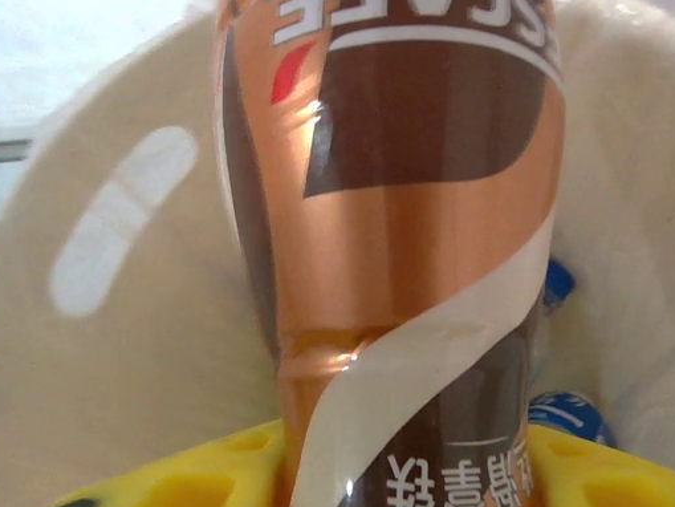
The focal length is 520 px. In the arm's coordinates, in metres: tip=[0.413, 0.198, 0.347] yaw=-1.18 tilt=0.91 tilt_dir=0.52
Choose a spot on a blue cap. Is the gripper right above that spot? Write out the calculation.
Blue cap: pixel (558, 278)
Where the gripper would land: (410, 450)
Error right in the image ≈ 0.058 m
Error up in the image ≈ 0.124 m
Image right, in the arm's axes = (cos(yaw), sin(yaw)) = (cos(-1.18), sin(-1.18)) = (0.381, -0.925)
Image up, in the arm's axes = (-sin(yaw), cos(yaw)) = (0.925, 0.381)
Move = error right × image right + error up × image up = 0.058 × (0.381, -0.925) + 0.124 × (0.925, 0.381) = (0.137, -0.006) m
New position = tip + move = (0.413, 0.198) + (0.137, -0.006) = (0.550, 0.192) m
Distance to move = √(0.137² + (-0.006)²) = 0.137 m
Lined up (within 0.02 m)? 0.137 ≥ 0.02, so no
